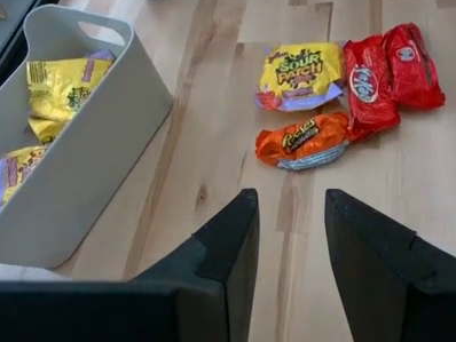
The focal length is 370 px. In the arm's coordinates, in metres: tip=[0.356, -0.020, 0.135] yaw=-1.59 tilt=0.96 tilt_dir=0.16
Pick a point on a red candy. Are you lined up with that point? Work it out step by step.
Red candy: pixel (374, 111)
Where the gripper would land if it went straight down: (333, 296)
Offset right in the picture ≈ 0.043 m
Offset up in the picture ≈ 0.118 m
Picture right, in the arm's axes = (cos(yaw), sin(yaw)) = (cos(-1.59), sin(-1.59)) = (-0.019, -1.000)
Picture up, in the arm's axes = (-sin(yaw), cos(yaw)) = (1.000, -0.019)
Move = offset right × picture right + offset up × picture up = 0.043 × (-0.019, -1.000) + 0.118 × (1.000, -0.019) = (0.117, -0.045) m
Goal = tip + move = (0.356, -0.020) + (0.117, -0.045) = (0.473, -0.065) m
Distance to move = √(0.117² + (-0.045)²) = 0.125 m
Lined up (within 0.02 m)? 0.125 ≥ 0.02, so no
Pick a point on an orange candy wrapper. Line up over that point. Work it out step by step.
Orange candy wrapper: pixel (299, 146)
Where the gripper would land if it went straight down: (333, 296)
Offset right in the picture ≈ -0.012 m
Offset up in the picture ≈ 0.097 m
Picture right, in the arm's axes = (cos(yaw), sin(yaw)) = (cos(-1.59), sin(-1.59)) = (-0.019, -1.000)
Picture up, in the arm's axes = (-sin(yaw), cos(yaw)) = (1.000, -0.019)
Move = offset right × picture right + offset up × picture up = -0.012 × (-0.019, -1.000) + 0.097 × (1.000, -0.019) = (0.097, 0.010) m
Goal = tip + move = (0.356, -0.020) + (0.097, 0.010) = (0.453, -0.010) m
Distance to move = √(0.097² + 0.010²) = 0.098 m
Lined up before moving (within 0.02 m)? 0.098 ≥ 0.02, so no
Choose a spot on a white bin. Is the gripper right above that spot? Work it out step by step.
White bin: pixel (30, 237)
Where the gripper would land if it went straight down: (333, 296)
Offset right in the picture ≈ -0.192 m
Offset up in the picture ≈ 0.037 m
Picture right, in the arm's axes = (cos(yaw), sin(yaw)) = (cos(-1.59), sin(-1.59)) = (-0.019, -1.000)
Picture up, in the arm's axes = (-sin(yaw), cos(yaw)) = (1.000, -0.019)
Move = offset right × picture right + offset up × picture up = -0.192 × (-0.019, -1.000) + 0.037 × (1.000, -0.019) = (0.041, 0.191) m
Goal = tip + move = (0.356, -0.020) + (0.041, 0.191) = (0.397, 0.171) m
Distance to move = √(0.041² + 0.191²) = 0.195 m
Lined up (within 0.02 m)? 0.195 ≥ 0.02, so no
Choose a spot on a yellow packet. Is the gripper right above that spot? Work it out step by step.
Yellow packet: pixel (303, 66)
Where the gripper would land if it went straight down: (333, 296)
Offset right in the picture ≈ -0.004 m
Offset up in the picture ≈ 0.171 m
Picture right, in the arm's axes = (cos(yaw), sin(yaw)) = (cos(-1.59), sin(-1.59)) = (-0.019, -1.000)
Picture up, in the arm's axes = (-sin(yaw), cos(yaw)) = (1.000, -0.019)
Move = offset right × picture right + offset up × picture up = -0.004 × (-0.019, -1.000) + 0.171 × (1.000, -0.019) = (0.171, 0.001) m
Goal = tip + move = (0.356, -0.020) + (0.171, 0.001) = (0.527, -0.019) m
Distance to move = √(0.171² + 0.001²) = 0.171 m
Lined up (within 0.02 m)? 0.171 ≥ 0.02, so no
